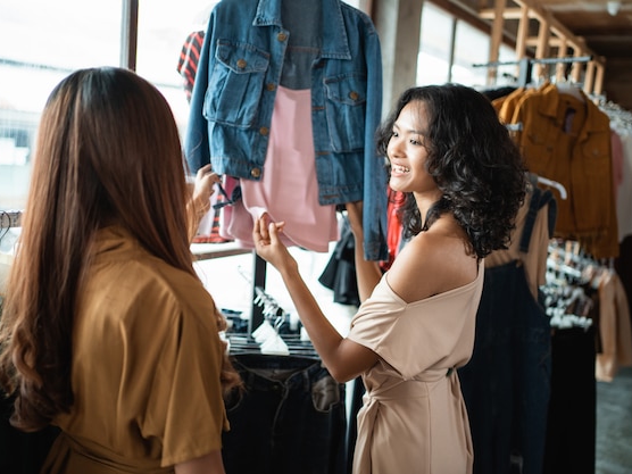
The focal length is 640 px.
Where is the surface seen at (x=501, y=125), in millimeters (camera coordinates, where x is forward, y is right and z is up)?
(1656, 483, 289)

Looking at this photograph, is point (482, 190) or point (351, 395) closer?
point (482, 190)

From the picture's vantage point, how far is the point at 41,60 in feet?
5.77

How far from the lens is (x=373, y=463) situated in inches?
62.8

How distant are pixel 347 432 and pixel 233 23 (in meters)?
1.25

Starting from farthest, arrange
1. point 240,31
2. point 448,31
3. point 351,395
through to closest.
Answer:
point 448,31, point 351,395, point 240,31

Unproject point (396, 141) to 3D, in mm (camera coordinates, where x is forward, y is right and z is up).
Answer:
(1673, 210, 250)

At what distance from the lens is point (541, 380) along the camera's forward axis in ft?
7.76

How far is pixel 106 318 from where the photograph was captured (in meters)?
0.95

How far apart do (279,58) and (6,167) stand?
2.55 ft

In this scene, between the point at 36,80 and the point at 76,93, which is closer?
the point at 76,93

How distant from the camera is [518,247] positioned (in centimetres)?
230

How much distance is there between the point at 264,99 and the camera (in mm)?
1786

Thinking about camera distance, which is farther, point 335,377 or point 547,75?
point 547,75

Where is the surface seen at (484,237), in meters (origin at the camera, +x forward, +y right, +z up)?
(1.57, 0.42, 0.00)

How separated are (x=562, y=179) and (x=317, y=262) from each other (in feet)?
4.10

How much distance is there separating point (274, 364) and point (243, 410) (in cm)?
14

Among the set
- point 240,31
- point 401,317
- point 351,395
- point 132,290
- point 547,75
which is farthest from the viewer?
point 547,75

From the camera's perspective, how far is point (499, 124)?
1647 mm

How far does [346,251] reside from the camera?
2699mm

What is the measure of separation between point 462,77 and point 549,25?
664 mm

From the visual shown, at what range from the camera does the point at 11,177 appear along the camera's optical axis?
1714mm

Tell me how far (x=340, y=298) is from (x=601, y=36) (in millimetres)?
4687
